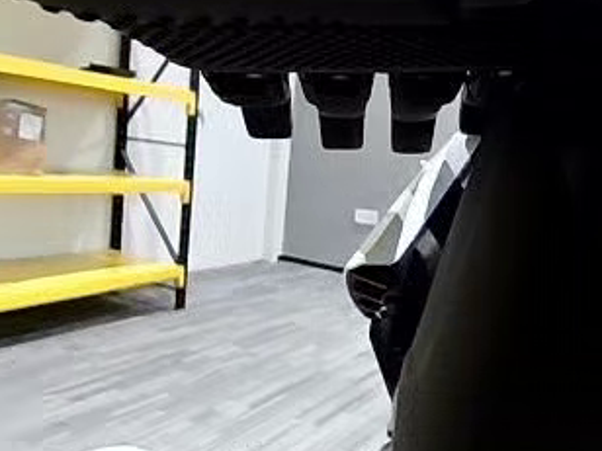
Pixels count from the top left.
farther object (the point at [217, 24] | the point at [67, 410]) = the point at [67, 410]
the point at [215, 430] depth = 1.35 meters
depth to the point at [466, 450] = 0.07 meters
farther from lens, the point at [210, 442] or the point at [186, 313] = the point at [186, 313]
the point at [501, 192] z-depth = 0.06 meters
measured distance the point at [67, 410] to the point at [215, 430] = 0.32 meters
